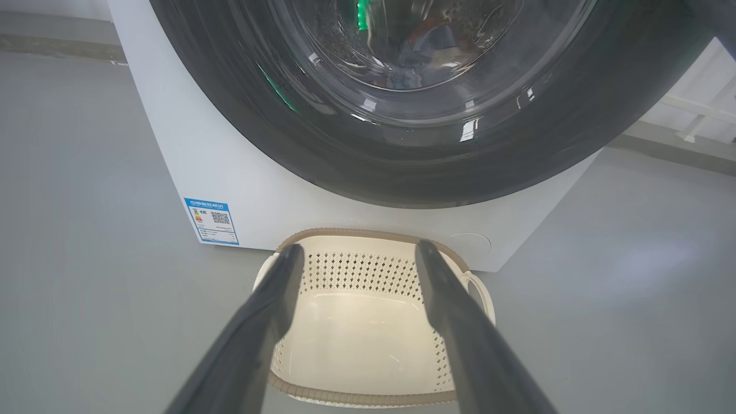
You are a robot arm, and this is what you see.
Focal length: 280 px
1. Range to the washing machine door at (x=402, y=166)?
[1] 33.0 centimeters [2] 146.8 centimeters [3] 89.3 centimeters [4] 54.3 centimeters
[1]
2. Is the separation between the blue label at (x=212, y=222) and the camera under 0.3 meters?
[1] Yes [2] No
[2]
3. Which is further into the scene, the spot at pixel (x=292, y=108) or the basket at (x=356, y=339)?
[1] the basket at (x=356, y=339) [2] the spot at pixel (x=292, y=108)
[1]
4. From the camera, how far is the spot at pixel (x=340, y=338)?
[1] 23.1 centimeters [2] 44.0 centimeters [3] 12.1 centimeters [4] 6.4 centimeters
[2]
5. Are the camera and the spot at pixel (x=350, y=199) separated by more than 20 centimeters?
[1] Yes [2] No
[1]
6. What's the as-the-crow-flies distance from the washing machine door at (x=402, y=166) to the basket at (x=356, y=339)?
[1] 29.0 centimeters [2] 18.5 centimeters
[1]
